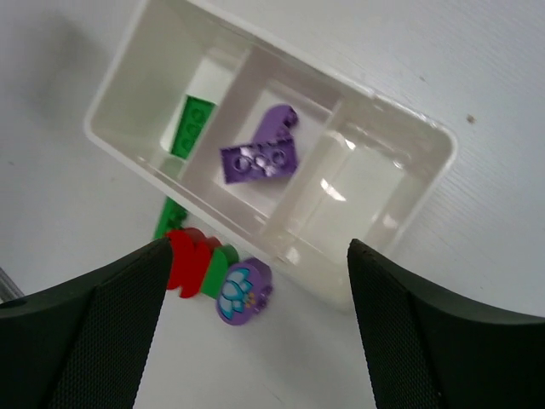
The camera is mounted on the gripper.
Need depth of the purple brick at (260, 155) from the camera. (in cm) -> 28.4 centimeters
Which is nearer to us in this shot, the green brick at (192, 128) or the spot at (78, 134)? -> the green brick at (192, 128)
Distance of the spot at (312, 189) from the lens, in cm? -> 32.4 centimeters
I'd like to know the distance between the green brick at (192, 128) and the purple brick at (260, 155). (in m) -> 0.100 meters
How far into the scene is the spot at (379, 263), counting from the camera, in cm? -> 11.3 centimeters
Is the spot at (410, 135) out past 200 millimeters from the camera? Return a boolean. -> true
